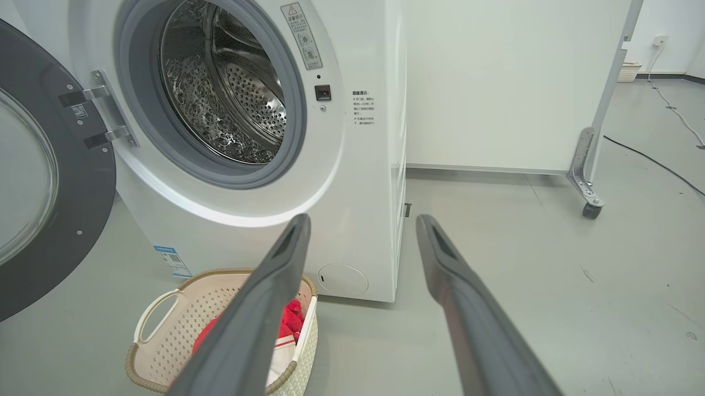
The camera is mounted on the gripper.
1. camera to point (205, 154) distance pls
about 552mm
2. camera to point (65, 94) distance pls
about 390mm
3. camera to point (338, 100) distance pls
about 378mm
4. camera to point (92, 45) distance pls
about 403mm
